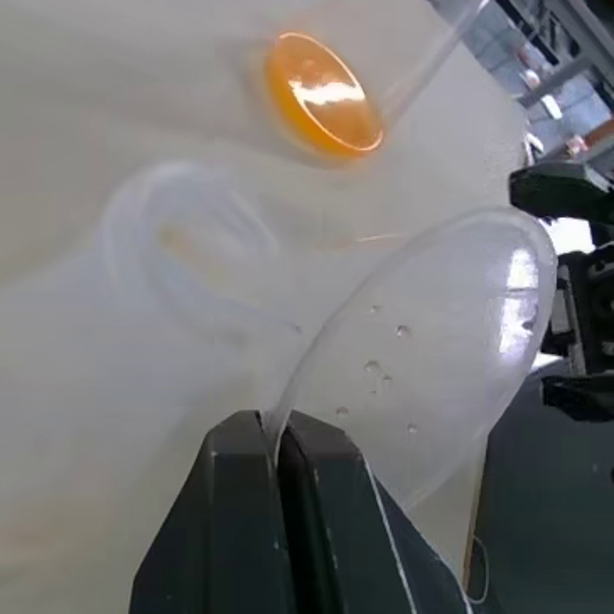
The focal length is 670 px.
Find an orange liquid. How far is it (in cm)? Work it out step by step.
Position in the image: (317, 93)
Edges: (271, 49), (372, 150)
Size in pixels = √((372 - 271)² + (150 - 49)²) = 143 px
Real size ≈ 9.0 cm
Distance from the camera = focal length · real size / size in pixels = 670 · 9.0 / 143 = 42.2 cm
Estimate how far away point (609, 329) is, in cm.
29.6
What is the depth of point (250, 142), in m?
0.37
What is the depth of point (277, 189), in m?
0.36
